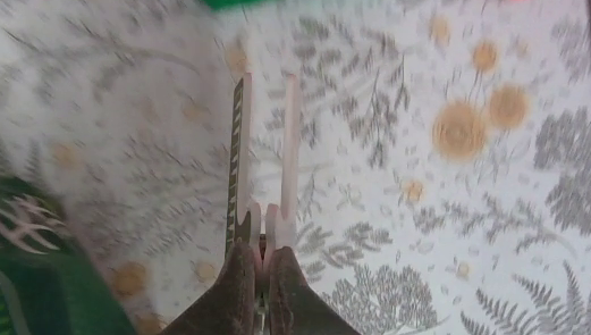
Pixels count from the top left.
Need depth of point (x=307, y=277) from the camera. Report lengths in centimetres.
30.9 centimetres
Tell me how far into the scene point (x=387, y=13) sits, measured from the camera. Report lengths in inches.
12.9 inches
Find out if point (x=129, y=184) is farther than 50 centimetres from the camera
No
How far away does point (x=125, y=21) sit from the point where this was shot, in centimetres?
28.5 centimetres
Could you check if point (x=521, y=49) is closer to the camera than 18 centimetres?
No
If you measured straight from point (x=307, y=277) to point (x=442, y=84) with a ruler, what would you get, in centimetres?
15.6 centimetres
